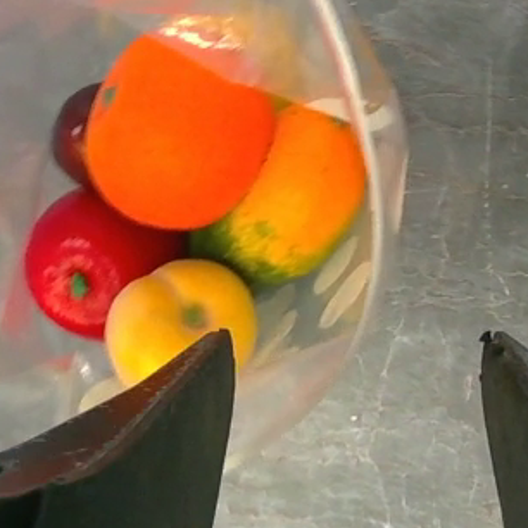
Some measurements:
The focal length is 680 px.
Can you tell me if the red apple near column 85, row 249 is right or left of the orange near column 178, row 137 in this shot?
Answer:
left
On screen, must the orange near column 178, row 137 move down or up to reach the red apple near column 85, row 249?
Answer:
down
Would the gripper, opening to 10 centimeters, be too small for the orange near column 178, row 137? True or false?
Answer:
false
